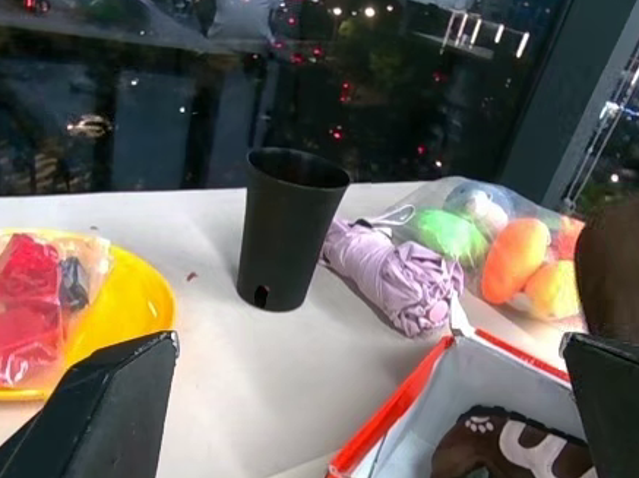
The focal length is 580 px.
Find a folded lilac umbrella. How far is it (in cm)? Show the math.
Location: (398, 274)
Edge pixels: (374, 305), (406, 241)
Size in pixels = √((406 - 374)² + (305 - 241)²) = 72 px
Actual size ≈ 5.9 cm
Distance from the camera = focal length × actual size / size in pixels = 580 × 5.9 / 72 = 47.5 cm
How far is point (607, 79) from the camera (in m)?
1.163
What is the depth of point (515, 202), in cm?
60.5
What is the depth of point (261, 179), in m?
0.395
